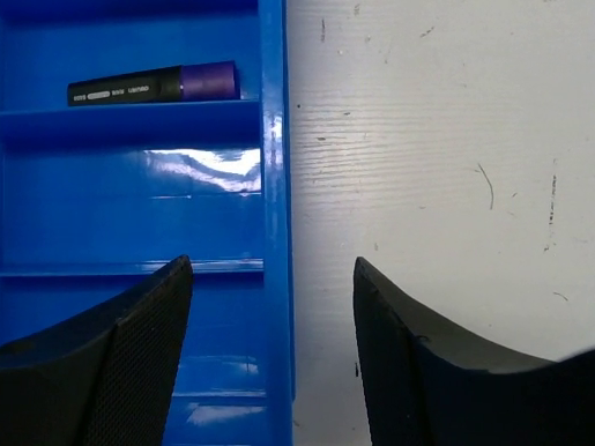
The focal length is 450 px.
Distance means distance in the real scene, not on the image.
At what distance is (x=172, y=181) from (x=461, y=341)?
8.91 inches

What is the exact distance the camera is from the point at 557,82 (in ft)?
0.882

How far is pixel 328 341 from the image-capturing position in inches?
10.72

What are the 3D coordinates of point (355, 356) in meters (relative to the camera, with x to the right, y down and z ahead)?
(0.034, 0.080, 0.271)

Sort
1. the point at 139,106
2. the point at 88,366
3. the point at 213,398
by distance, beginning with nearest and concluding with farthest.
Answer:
1. the point at 88,366
2. the point at 139,106
3. the point at 213,398

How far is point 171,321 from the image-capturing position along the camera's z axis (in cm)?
12.2

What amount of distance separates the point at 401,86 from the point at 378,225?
86 mm

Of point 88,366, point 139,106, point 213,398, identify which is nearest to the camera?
point 88,366

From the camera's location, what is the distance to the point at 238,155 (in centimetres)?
27.5

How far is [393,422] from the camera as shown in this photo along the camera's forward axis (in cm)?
9.2

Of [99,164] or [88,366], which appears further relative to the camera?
[99,164]

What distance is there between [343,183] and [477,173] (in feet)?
0.262

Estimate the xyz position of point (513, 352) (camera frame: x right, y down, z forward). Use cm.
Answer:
(3.7, 2.2, 7.7)

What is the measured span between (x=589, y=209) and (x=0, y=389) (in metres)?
0.299

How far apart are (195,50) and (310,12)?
0.247ft

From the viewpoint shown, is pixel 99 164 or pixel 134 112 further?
pixel 99 164

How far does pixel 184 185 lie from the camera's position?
0.907 ft

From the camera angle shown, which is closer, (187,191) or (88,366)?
(88,366)

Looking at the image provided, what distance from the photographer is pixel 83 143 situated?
28.0 centimetres

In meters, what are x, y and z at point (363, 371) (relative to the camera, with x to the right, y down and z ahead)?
(0.019, 0.042, 0.128)

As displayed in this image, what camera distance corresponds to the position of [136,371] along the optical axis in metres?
0.096

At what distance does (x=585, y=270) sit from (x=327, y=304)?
152 mm

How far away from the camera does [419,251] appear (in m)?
0.271
